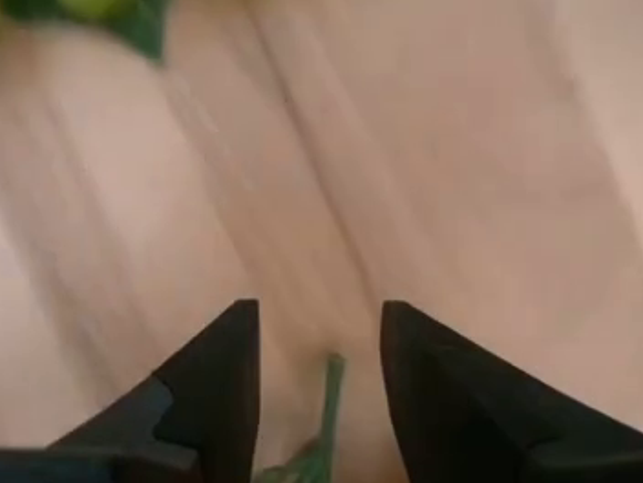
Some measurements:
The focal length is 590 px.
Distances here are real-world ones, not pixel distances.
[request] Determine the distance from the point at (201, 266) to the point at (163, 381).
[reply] 6.3 centimeters
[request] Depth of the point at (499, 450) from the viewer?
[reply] 6.6 centimeters
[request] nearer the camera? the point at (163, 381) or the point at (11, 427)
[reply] the point at (163, 381)
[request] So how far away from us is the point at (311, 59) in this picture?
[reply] 13.8 centimeters
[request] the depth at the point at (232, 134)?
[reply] 13.5 centimeters
